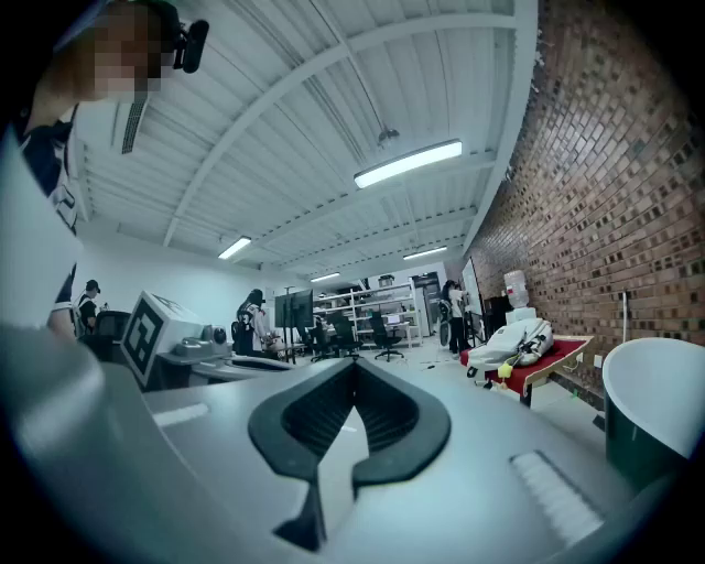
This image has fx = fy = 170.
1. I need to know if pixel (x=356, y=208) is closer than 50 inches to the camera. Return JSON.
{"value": false}
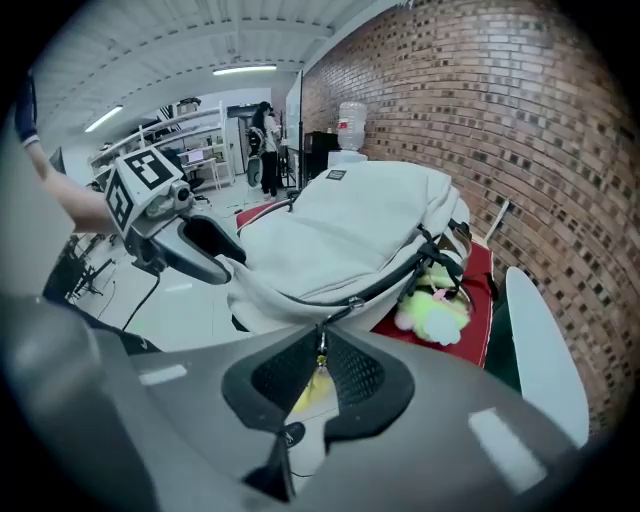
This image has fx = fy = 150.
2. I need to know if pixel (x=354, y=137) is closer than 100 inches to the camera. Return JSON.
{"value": true}
